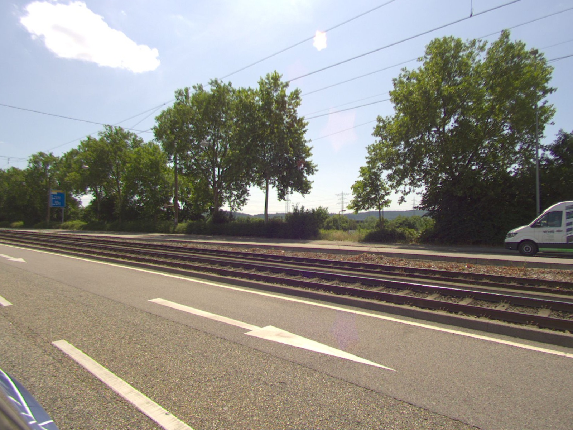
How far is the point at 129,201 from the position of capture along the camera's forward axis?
195 feet

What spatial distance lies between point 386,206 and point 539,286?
22.1m

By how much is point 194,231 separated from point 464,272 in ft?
124

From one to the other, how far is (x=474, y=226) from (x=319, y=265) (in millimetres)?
16544

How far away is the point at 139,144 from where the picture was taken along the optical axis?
60276 millimetres

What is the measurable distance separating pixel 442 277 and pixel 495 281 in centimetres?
140

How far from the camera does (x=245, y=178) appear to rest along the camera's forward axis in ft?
135

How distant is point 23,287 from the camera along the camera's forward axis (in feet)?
26.3

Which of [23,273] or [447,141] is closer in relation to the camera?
[23,273]

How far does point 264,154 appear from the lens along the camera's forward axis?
126 ft

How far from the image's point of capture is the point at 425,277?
9.54 metres

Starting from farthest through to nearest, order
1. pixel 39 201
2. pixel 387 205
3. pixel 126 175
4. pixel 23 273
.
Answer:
1. pixel 39 201
2. pixel 126 175
3. pixel 387 205
4. pixel 23 273

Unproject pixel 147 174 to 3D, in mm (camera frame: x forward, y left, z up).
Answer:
(50883, 19485, 5550)

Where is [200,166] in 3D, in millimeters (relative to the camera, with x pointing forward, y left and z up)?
(40423, 9566, 5278)

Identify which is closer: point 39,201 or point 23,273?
point 23,273

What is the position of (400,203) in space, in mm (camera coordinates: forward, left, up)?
(27880, -9005, 894)

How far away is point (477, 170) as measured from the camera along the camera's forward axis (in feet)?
72.7

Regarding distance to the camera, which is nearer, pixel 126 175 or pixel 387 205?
pixel 387 205

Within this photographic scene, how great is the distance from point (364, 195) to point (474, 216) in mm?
8878

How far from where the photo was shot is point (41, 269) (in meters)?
11.2

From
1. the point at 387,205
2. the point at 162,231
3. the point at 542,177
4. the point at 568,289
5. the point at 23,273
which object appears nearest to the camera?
the point at 568,289

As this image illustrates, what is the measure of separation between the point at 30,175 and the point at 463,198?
8995cm

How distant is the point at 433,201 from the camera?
1013 inches
